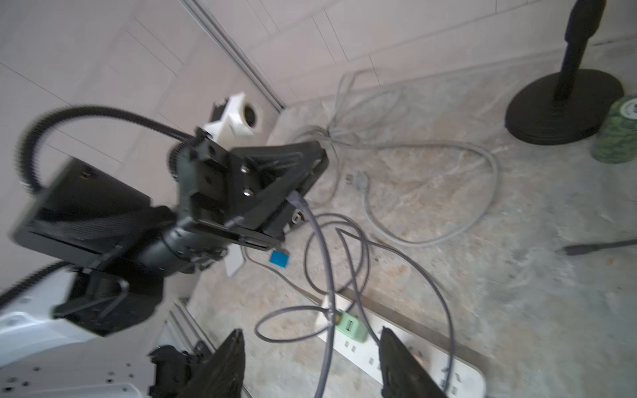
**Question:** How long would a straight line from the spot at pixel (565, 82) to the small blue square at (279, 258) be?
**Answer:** It comes to 0.563 m.

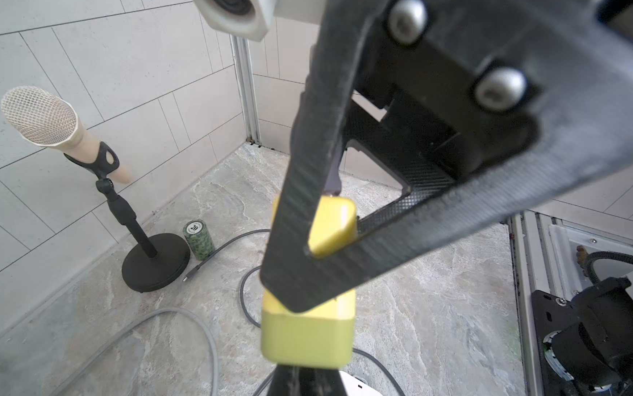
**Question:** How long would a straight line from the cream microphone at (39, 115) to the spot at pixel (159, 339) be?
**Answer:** It comes to 0.300 m.

